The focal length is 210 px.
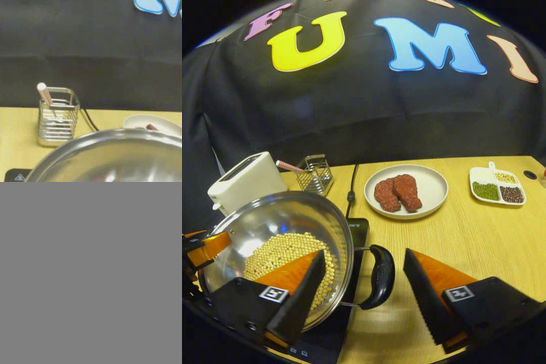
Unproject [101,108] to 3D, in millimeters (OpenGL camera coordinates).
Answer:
(35, -65, -684)

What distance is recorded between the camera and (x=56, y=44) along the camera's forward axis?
559 mm

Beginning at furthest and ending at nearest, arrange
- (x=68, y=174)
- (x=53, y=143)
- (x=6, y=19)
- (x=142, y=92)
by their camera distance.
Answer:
(x=142, y=92)
(x=6, y=19)
(x=53, y=143)
(x=68, y=174)

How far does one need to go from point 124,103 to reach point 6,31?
461 mm

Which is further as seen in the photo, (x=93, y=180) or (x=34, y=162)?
(x=34, y=162)

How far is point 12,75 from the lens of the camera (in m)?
0.542

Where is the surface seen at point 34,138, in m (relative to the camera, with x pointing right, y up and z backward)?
(-0.126, -0.123, -0.436)

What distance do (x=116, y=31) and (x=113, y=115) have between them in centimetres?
28.6

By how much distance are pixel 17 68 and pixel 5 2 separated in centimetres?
21.6

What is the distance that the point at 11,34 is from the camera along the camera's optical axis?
0.501 meters

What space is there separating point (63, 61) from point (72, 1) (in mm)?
206

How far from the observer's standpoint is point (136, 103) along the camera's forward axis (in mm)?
723

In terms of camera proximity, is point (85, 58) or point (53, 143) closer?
point (53, 143)

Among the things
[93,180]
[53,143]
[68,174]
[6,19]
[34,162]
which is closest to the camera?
[68,174]

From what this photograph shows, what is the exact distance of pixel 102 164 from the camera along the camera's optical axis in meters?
0.223

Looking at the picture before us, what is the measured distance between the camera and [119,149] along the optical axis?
0.769 ft

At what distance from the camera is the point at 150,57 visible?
67.7cm

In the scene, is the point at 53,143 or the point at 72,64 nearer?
the point at 53,143

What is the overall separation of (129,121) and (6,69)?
0.377 m

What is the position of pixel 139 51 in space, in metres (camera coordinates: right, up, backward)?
(0.173, 0.146, -0.657)

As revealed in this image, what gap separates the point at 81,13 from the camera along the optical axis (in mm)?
556

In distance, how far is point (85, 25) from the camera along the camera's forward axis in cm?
57.1

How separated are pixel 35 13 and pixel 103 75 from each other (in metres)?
0.291
